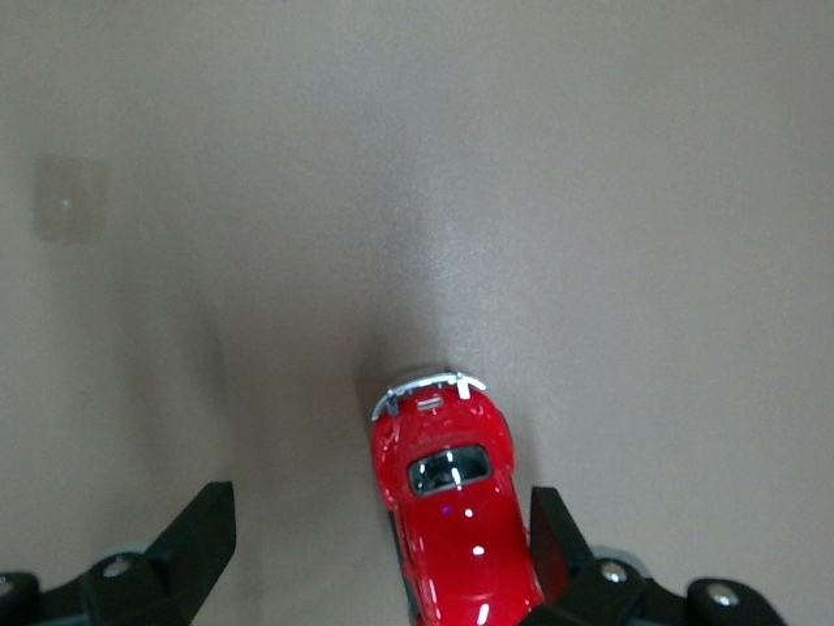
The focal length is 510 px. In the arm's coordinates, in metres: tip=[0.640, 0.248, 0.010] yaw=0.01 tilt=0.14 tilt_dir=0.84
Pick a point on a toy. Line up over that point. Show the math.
Toy: pixel (450, 509)
Going straight down, the gripper lands at: (387, 498)
Gap right in the picture ≈ 0.018 m
Gap up in the picture ≈ 0.003 m
Picture right, in the arm's axes = (cos(yaw), sin(yaw)) = (cos(0.01), sin(0.01)) = (1.000, 0.010)
Picture up, in the arm's axes = (-sin(yaw), cos(yaw)) = (-0.010, 1.000)
Move = gap right * picture right + gap up * picture up = 0.018 * (1.000, 0.010) + 0.003 * (-0.010, 1.000) = (0.018, 0.003) m
New position = tip + move = (0.640, 0.248) + (0.018, 0.003) = (0.658, 0.251) m
Length of the move = sqrt(0.018^2 + 0.003^2) = 0.018 m
Lined up already (within 0.02 m)? 0.018 < 0.02, so yes
